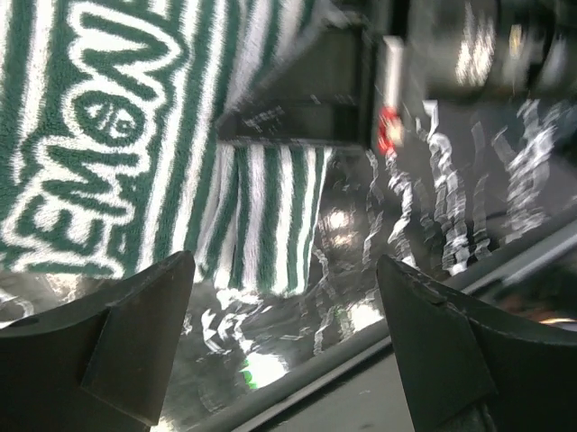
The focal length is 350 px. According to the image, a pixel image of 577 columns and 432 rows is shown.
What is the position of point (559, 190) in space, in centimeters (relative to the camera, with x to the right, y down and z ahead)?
(30.4, -3.3, 39.1)

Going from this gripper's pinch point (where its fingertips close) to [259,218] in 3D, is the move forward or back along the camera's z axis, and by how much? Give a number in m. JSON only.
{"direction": "forward", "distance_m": 0.063}

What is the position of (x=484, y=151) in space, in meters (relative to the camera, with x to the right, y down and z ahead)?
(0.184, -0.064, 0.330)

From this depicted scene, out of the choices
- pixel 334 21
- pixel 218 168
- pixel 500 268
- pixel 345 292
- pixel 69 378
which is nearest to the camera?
pixel 69 378

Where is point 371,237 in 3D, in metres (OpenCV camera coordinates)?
(0.069, 0.015, 0.295)

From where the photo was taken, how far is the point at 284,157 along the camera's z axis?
21.3cm

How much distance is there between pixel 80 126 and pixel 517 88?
0.22 meters

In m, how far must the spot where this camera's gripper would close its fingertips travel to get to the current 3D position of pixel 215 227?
0.08

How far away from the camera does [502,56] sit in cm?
15.8

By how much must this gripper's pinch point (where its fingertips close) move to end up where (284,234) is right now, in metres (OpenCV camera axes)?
(-0.001, -0.010, 0.067)

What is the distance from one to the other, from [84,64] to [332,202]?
180 mm

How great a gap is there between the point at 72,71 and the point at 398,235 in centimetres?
25.9

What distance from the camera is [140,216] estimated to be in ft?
0.65

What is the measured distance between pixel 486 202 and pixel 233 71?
0.28 metres

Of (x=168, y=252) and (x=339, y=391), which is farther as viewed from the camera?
(x=339, y=391)

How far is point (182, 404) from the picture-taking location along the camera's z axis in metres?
0.26

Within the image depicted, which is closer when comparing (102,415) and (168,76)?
(102,415)

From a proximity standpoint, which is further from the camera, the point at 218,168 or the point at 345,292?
the point at 345,292

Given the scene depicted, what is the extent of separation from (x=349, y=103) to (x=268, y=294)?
0.510 ft

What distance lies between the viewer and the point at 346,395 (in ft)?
1.04

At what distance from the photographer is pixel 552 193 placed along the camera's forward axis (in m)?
0.39

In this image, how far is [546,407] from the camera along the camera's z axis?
5.7 centimetres

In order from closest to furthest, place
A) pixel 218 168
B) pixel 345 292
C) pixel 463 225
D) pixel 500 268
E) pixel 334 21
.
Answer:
1. pixel 334 21
2. pixel 218 168
3. pixel 345 292
4. pixel 463 225
5. pixel 500 268

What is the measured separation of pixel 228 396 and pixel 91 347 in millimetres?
225

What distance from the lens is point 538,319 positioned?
1.312ft

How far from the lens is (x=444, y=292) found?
0.10 m

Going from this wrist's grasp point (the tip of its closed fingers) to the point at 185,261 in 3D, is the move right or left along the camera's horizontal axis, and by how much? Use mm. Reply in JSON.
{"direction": "left", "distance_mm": 39}
